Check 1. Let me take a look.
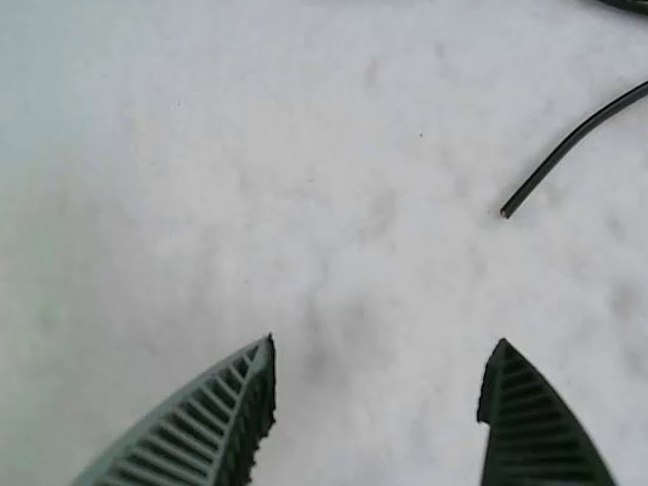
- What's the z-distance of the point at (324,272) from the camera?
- about 16 cm
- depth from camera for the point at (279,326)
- about 16 cm
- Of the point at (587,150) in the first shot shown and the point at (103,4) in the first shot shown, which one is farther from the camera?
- the point at (103,4) in the first shot shown
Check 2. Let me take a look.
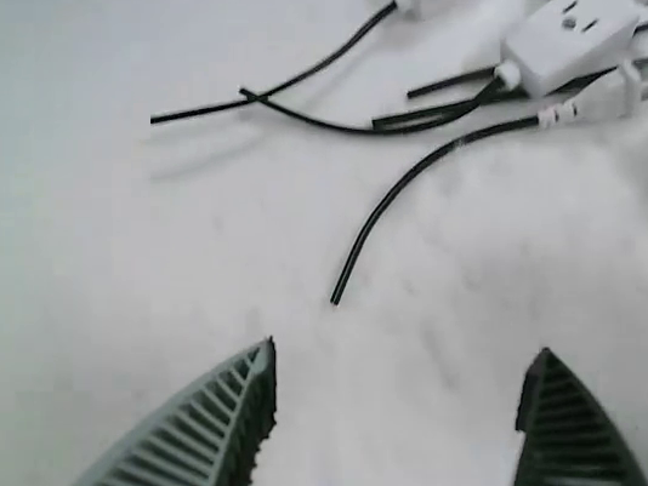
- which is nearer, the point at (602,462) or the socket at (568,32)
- the point at (602,462)
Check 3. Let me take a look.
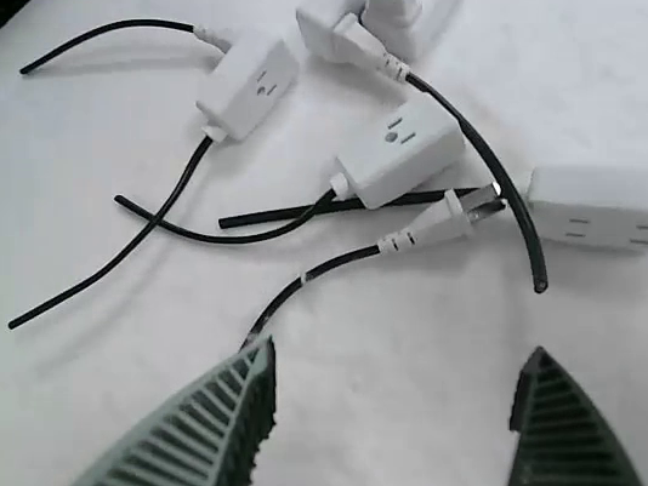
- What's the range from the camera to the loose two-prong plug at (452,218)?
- about 20 cm
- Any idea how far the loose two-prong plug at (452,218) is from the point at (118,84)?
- about 16 cm
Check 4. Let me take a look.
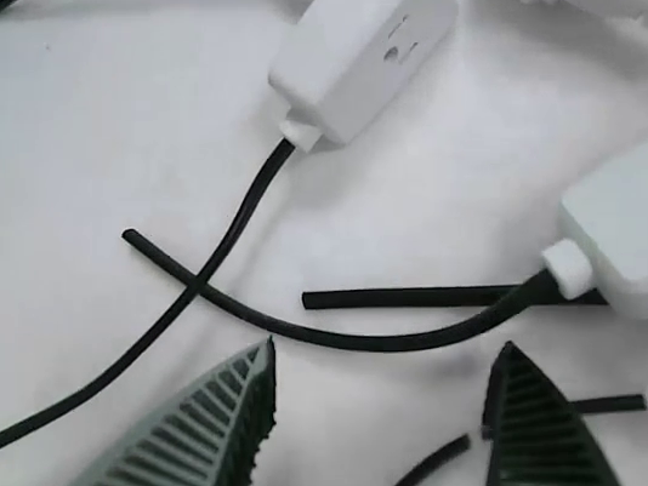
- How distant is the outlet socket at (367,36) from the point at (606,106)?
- about 6 cm
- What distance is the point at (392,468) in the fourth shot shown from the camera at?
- about 13 cm
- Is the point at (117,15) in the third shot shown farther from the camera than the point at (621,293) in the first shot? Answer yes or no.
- yes
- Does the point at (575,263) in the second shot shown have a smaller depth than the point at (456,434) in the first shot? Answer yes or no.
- no
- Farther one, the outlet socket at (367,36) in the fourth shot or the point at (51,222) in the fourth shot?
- the point at (51,222) in the fourth shot
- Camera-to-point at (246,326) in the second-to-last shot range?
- about 22 cm
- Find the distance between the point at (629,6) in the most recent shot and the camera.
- about 12 cm
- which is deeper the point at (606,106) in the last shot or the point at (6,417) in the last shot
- the point at (6,417) in the last shot
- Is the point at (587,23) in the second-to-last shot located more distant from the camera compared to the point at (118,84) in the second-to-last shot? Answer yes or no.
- no
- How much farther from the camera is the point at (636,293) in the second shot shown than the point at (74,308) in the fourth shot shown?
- 5 cm
